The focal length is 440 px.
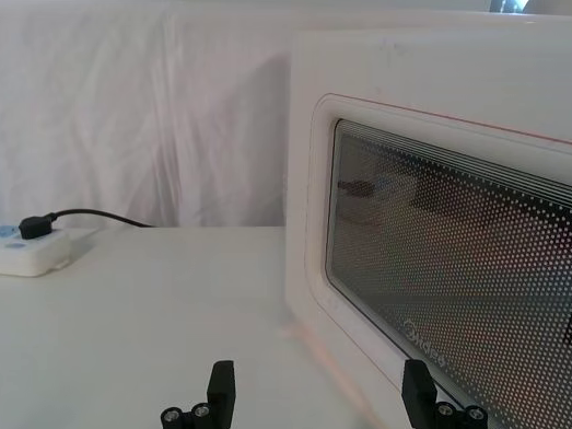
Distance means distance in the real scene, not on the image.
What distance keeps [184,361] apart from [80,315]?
12.7 cm

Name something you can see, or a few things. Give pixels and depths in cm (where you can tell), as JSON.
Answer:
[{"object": "black cord", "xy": [91, 211]}, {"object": "white sheet", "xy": [106, 105], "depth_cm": 62.1}, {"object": "white power strip", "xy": [2, 248], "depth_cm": 47.2}]

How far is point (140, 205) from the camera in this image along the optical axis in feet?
2.206

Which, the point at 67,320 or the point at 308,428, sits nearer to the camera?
the point at 308,428

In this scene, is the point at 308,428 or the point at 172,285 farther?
the point at 172,285

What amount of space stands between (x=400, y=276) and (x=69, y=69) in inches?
21.98

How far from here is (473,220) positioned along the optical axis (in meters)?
0.199

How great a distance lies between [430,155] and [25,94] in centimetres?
60.3

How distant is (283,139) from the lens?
2.146ft

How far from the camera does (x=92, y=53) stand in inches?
23.56

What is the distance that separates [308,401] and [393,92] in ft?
0.715

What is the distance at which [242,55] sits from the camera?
2.005 ft

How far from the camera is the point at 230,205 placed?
682mm

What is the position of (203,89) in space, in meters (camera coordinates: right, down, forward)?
(-0.116, -0.178, 0.622)

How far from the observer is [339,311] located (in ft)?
1.032

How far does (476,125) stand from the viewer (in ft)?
0.597

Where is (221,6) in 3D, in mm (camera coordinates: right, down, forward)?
(-88, -286, 602)

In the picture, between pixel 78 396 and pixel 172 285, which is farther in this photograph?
pixel 172 285
